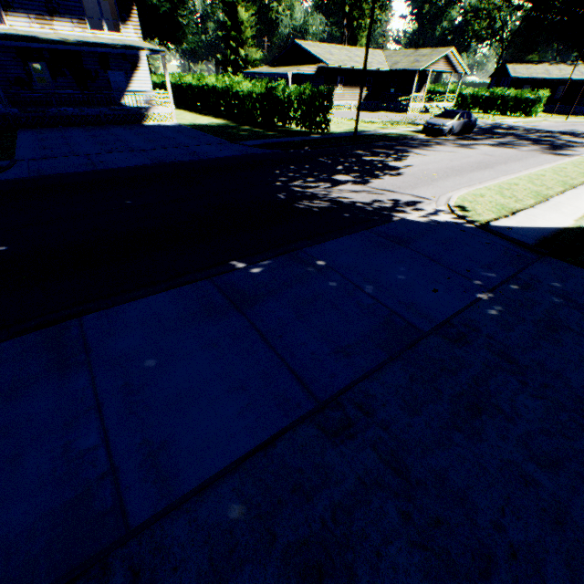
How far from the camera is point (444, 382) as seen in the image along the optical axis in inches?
150

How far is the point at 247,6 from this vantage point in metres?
51.7

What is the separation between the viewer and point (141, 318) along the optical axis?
4547 mm

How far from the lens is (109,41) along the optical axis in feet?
68.9

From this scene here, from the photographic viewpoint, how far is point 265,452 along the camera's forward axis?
3029 mm

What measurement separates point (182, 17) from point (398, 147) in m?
48.6

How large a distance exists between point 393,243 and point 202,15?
10241 centimetres

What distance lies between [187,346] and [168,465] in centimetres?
155

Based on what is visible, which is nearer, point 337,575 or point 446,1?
point 337,575

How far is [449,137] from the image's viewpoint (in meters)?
21.7

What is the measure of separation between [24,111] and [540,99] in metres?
53.0

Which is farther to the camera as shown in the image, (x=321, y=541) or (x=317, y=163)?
(x=317, y=163)

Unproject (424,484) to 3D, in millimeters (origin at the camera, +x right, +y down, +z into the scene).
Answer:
(1286, 1869, 2828)

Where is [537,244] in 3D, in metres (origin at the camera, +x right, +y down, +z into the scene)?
(5.94, -1.16, 7.08)

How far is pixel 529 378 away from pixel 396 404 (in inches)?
77.7

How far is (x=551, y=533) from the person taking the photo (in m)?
2.55

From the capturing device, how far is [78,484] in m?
2.72

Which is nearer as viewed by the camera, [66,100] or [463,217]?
[463,217]

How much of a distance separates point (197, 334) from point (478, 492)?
12.2 feet

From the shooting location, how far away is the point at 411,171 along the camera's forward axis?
12.9 metres

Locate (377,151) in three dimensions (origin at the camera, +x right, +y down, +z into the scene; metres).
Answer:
(4.75, -7.79, 16.25)

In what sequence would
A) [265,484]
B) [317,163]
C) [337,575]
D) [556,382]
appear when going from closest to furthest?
[337,575] < [265,484] < [556,382] < [317,163]

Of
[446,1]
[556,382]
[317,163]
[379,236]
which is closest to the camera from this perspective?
[556,382]
